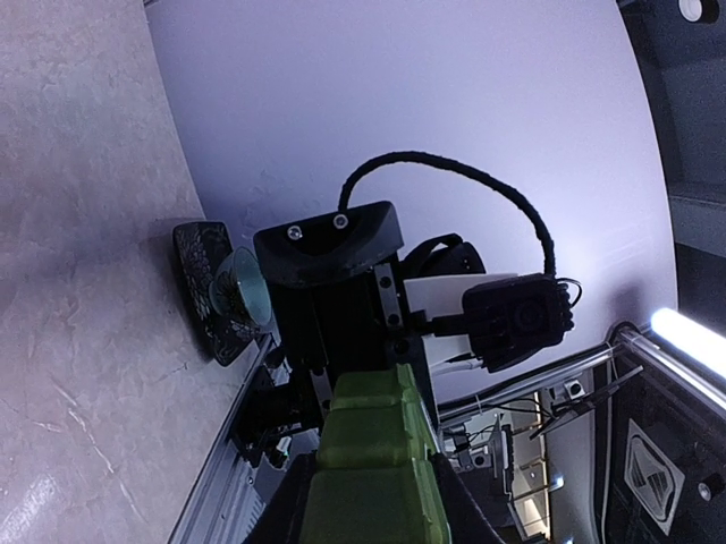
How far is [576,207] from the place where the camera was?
0.724 metres

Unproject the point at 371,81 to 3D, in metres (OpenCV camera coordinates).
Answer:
(0.013, -0.343, 0.662)

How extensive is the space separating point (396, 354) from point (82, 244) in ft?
1.007

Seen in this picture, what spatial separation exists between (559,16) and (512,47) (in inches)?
5.62

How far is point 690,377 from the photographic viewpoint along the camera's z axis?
0.541 metres

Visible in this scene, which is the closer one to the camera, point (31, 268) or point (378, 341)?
point (378, 341)

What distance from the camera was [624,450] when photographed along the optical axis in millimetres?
3386

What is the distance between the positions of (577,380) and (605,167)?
0.469 meters

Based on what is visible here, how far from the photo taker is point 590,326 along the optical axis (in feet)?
2.592

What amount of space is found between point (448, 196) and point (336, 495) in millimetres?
692

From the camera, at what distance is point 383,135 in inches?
27.04

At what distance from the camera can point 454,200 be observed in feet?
2.354

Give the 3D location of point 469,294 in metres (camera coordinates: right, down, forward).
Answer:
(0.050, 0.010, 0.188)

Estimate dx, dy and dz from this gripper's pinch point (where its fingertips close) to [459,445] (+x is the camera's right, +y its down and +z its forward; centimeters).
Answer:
(22.0, 35.1, 76.0)

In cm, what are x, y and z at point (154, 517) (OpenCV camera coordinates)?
(-18.4, 21.5, 27.4)

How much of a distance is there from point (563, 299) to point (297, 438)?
0.644 metres

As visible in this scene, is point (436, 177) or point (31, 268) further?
point (436, 177)

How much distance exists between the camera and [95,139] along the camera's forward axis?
14.16 inches

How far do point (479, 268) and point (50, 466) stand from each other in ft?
1.113

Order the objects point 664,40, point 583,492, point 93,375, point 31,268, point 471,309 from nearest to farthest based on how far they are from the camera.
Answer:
1. point 471,309
2. point 31,268
3. point 93,375
4. point 664,40
5. point 583,492

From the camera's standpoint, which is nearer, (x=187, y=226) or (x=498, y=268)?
(x=187, y=226)

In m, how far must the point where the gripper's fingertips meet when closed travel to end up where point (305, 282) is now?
0.090

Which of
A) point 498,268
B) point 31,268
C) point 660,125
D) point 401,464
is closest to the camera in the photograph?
point 401,464

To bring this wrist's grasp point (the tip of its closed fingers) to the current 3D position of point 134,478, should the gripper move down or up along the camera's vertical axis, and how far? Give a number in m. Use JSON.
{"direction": "down", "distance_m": 0.126}

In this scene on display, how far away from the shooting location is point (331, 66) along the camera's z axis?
0.653 m

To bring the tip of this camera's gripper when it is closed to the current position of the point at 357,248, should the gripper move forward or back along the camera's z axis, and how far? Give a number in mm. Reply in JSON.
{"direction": "forward", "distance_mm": 70}

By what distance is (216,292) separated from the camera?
0.516 metres
